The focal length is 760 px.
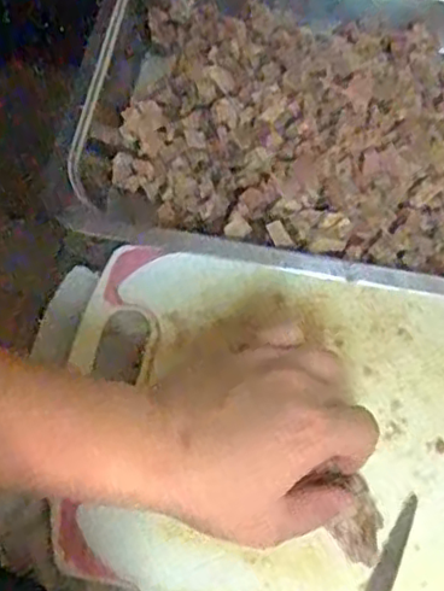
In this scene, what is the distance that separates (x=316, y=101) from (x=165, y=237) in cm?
13.3

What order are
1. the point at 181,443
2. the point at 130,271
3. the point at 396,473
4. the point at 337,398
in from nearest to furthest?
the point at 181,443 < the point at 337,398 < the point at 396,473 < the point at 130,271

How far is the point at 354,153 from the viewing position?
0.49 metres

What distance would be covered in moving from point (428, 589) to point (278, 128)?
0.30m

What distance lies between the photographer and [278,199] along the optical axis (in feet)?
1.65

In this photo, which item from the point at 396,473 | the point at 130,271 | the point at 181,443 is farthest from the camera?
the point at 130,271

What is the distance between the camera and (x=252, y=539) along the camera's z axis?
403 mm

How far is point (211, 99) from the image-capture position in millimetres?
526

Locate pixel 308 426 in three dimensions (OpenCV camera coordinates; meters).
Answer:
(0.043, 0.065, 0.377)

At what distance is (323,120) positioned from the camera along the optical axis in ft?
1.63

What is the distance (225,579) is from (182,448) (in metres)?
0.12

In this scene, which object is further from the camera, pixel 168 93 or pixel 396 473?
pixel 168 93

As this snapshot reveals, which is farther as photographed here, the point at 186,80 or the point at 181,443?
the point at 186,80

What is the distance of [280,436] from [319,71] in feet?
0.86

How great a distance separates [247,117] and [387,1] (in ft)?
0.58

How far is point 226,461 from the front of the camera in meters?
0.38

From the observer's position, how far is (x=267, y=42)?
550mm

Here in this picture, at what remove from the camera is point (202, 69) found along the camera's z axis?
0.54 meters

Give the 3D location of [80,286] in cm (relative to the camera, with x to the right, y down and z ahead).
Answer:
(-9.7, -0.6, 52.1)

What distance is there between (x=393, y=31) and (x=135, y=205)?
24.9cm

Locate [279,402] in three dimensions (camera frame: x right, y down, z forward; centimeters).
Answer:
(2.9, 5.5, 38.9)

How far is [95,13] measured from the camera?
21.48 inches

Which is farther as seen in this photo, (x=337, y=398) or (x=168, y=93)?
(x=168, y=93)
